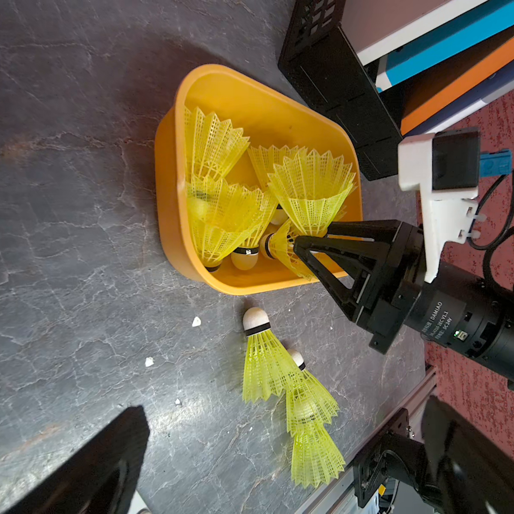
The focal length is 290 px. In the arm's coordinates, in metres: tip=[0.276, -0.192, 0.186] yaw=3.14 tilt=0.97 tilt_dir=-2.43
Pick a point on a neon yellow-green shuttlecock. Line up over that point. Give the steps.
Neon yellow-green shuttlecock: at (216, 141)
Going straight down, the gripper lands at: (109, 346)
Error right in the image ≈ 0.052 m
Error up in the image ≈ 0.146 m
Image right, in the arm's axes = (cos(yaw), sin(yaw)) = (cos(3.14), sin(3.14)) = (-1.000, 0.002)
Image up, in the arm's axes = (-sin(yaw), cos(yaw)) = (-0.002, -1.000)
Move = error right × image right + error up × image up = 0.052 × (-1.000, 0.002) + 0.146 × (-0.002, -1.000) = (-0.052, -0.146) m
New position = tip + move = (0.276, -0.192) + (-0.052, -0.146) = (0.224, -0.338) m
Length of the move = √((-0.052)² + (-0.146)²) = 0.155 m
Lined up to begin with (within 0.02 m)? 0.155 ≥ 0.02, so no
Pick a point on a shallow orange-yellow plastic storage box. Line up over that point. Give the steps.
Shallow orange-yellow plastic storage box: at (276, 122)
Going straight down, the gripper lands at: (109, 346)
Error right in the image ≈ 0.131 m
Error up in the image ≈ 0.197 m
Image right, in the arm's axes = (cos(yaw), sin(yaw)) = (cos(3.14), sin(3.14)) = (-1.000, 0.002)
Image up, in the arm's axes = (-sin(yaw), cos(yaw)) = (-0.002, -1.000)
Move = error right × image right + error up × image up = 0.131 × (-1.000, 0.002) + 0.197 × (-0.002, -1.000) = (-0.131, -0.197) m
New position = tip + move = (0.276, -0.192) + (-0.131, -0.197) = (0.145, -0.389) m
Length of the move = √((-0.131)² + (-0.197)²) = 0.237 m
Lined up to begin with (within 0.02 m)? 0.237 ≥ 0.02, so no
